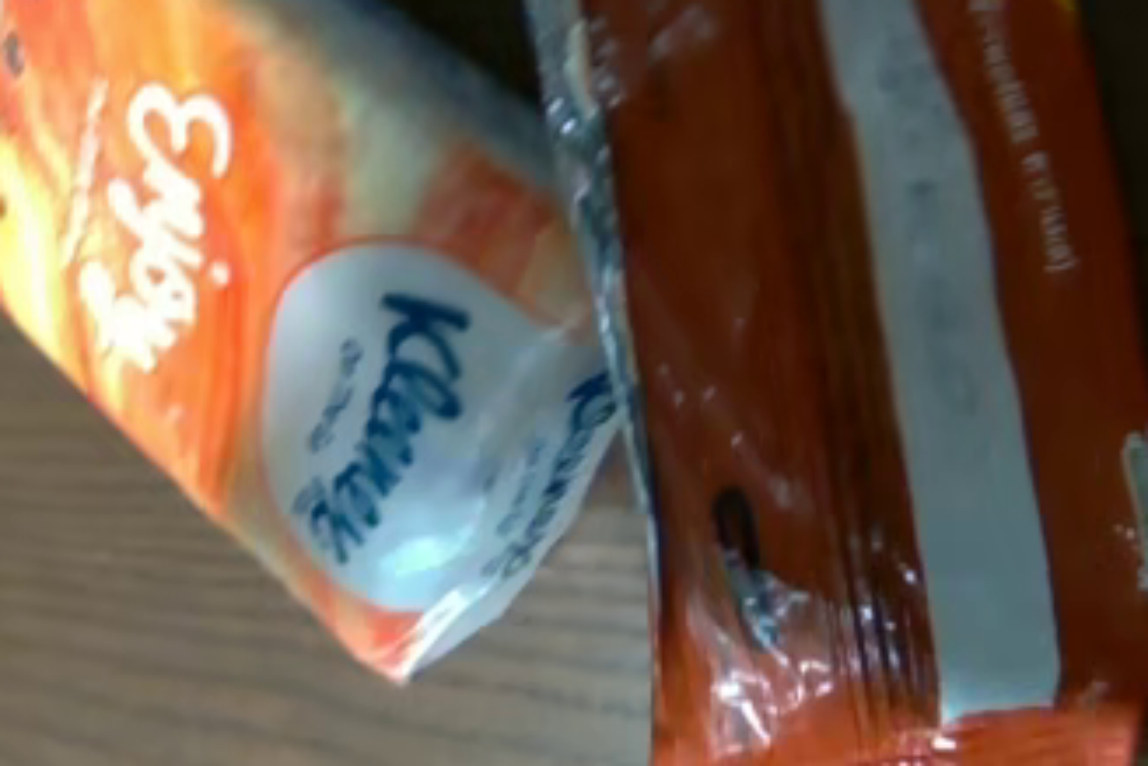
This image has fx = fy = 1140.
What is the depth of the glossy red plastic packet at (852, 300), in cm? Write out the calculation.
Physical size: about 3.9 cm
Edges: (609, 341), (1127, 254)
Size in the image = sqrt((1127 - 609)^2 + (341 - 254)^2) = 525 px
Distance from the camera = focal length * physical size / size in the image = 1140 * 3.9 / 525 = 8.5 cm
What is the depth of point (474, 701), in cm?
13.8
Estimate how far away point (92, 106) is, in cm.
10.6
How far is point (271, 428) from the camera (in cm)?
10.5
